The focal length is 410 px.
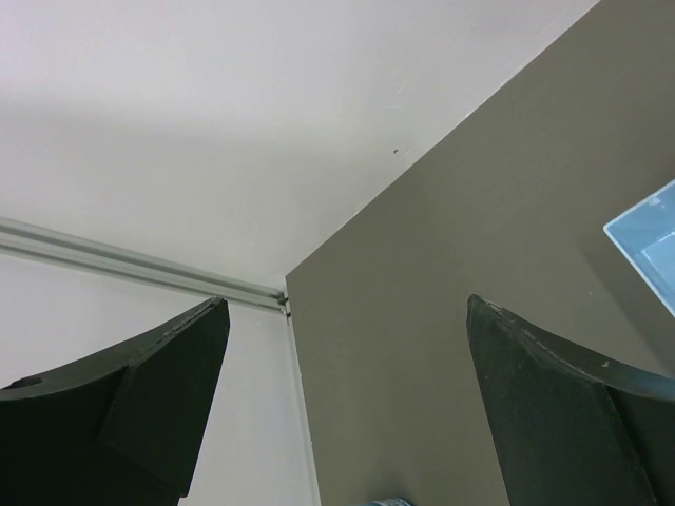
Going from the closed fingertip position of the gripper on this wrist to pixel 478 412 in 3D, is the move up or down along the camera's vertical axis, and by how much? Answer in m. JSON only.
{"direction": "down", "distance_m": 0.133}

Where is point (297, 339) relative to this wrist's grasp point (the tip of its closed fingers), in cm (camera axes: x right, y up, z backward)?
(-7.0, -11.3, -48.4)

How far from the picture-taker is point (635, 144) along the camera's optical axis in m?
0.352

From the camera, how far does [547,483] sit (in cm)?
8.8

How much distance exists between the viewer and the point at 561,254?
375 mm

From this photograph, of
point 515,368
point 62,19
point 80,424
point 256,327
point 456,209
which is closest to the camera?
point 80,424

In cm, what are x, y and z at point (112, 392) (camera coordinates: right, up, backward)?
(-4.4, -2.6, -7.8)

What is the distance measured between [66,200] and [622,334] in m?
0.586

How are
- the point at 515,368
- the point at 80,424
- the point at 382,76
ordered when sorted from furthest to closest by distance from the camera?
the point at 382,76 > the point at 515,368 > the point at 80,424

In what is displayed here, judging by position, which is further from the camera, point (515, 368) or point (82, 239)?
point (82, 239)

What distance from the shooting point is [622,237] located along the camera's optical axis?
0.977ft

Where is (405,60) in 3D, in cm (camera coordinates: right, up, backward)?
(6.6, 20.2, -42.9)

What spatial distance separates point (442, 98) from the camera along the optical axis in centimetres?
47.5

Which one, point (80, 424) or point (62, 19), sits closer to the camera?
point (80, 424)

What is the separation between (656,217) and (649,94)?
0.460 ft

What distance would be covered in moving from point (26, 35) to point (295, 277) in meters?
0.444

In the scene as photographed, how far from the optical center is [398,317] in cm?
49.7

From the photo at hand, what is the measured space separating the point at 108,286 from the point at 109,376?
543 millimetres

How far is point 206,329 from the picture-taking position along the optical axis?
0.128m

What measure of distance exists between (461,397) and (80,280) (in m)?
0.486

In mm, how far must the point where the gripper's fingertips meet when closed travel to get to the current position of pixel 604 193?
322

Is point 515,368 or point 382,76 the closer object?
point 515,368

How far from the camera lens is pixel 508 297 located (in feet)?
1.316

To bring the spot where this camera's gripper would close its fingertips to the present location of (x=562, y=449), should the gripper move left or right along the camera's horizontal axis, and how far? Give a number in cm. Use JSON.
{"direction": "right", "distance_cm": 4.3}

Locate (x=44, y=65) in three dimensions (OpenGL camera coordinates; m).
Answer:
(-0.266, 0.168, -0.364)

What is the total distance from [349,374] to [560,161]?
34.6 centimetres

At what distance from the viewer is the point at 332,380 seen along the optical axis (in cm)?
55.3
